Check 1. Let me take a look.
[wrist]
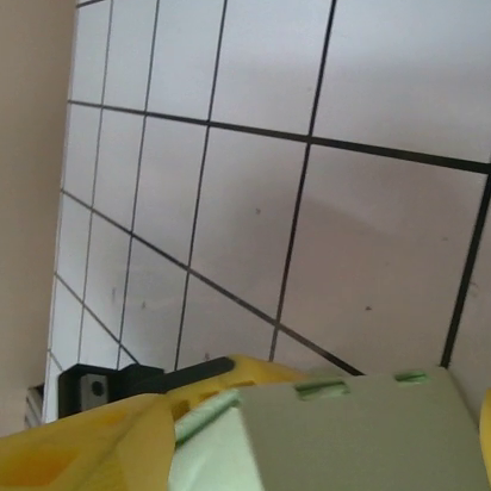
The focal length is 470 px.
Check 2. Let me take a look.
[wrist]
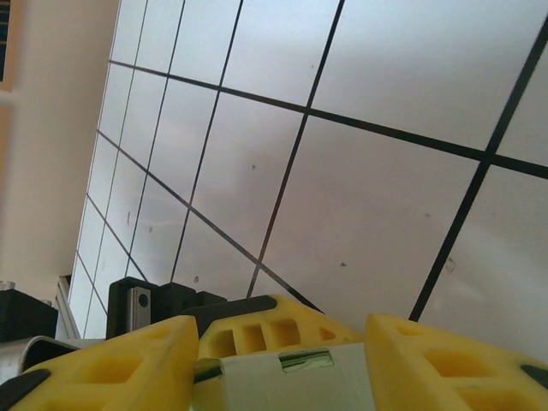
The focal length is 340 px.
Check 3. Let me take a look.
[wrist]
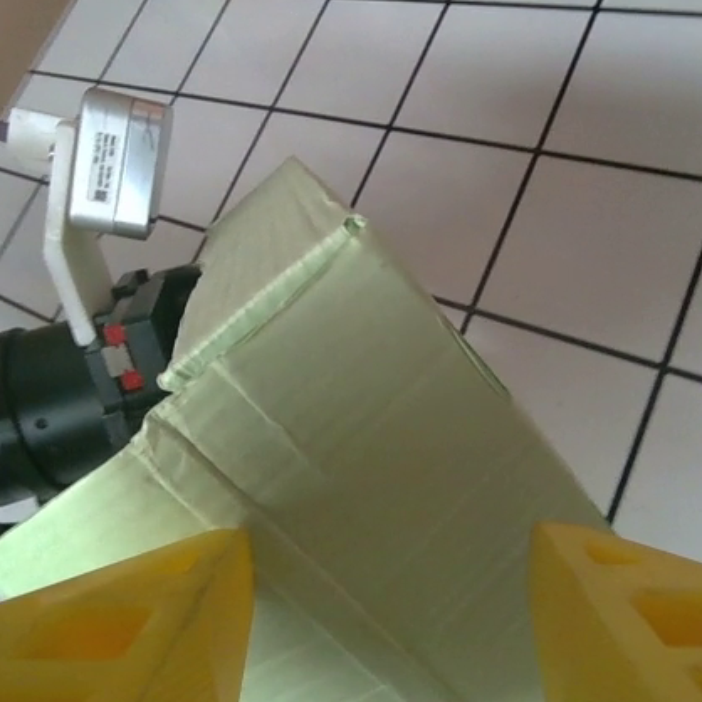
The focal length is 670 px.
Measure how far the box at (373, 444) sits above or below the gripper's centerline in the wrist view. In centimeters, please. 1.3 up
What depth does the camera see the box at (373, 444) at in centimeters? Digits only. 9.6
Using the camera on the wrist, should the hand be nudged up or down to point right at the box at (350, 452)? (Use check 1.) down
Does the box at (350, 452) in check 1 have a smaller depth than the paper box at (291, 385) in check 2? No.
